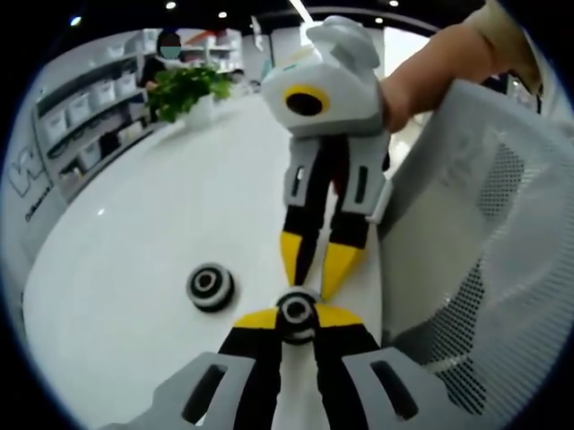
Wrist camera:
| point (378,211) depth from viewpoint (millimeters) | 116 |
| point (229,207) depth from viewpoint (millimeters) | 241 |
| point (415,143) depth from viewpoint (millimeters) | 179 |
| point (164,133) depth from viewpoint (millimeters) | 760 |
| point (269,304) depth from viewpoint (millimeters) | 145 |
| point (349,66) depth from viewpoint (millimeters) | 81 |
